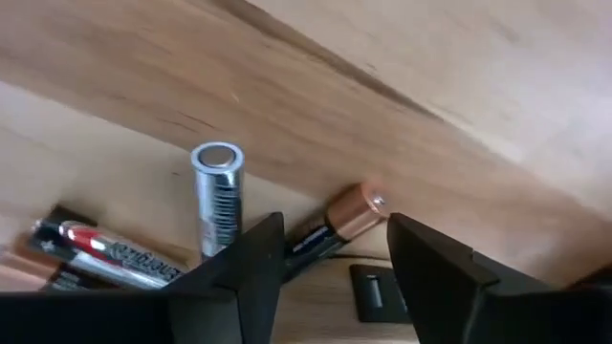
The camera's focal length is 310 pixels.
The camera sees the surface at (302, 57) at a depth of 3.0 inches.
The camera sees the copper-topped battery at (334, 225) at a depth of 4.1 inches.
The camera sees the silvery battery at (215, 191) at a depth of 3.4 inches.
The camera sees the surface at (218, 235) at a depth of 3.8 inches.
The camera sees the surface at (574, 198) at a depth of 4.6 inches.
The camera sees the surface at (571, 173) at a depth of 4.3 inches.
